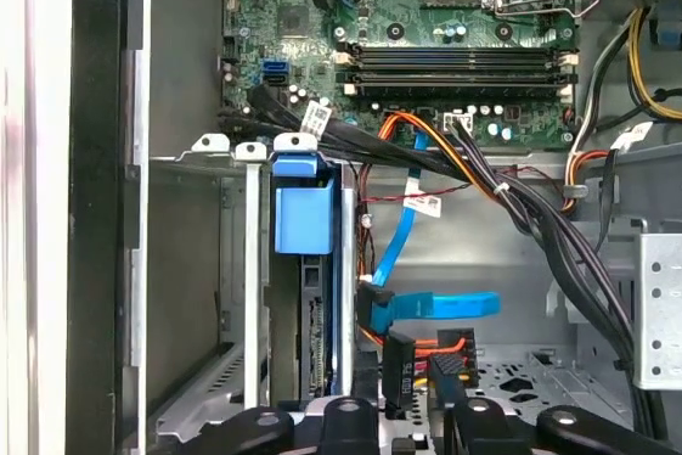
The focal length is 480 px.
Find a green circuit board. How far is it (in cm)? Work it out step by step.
Pixel: (475, 0)
Opposite edges: (224, 20), (573, 20)
Size in the image = 573 - 224 = 349 px
True size: about 24.3 cm
Distance from the camera = focal length * true size / size in the image = 480 * 24.3 / 349 = 33.4 cm
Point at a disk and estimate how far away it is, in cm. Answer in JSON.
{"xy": [316, 341], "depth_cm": 19.8}
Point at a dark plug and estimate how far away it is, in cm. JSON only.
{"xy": [401, 361], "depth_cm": 16.8}
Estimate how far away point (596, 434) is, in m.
0.10
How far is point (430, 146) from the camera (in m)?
0.30
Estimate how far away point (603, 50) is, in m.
0.34
